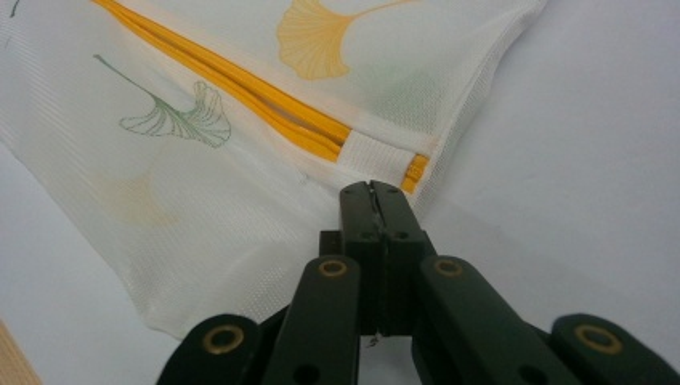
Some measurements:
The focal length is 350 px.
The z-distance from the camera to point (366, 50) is 4.9 inches.
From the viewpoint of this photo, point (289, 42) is 5.5 inches away.
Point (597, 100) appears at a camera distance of 4.4 inches.
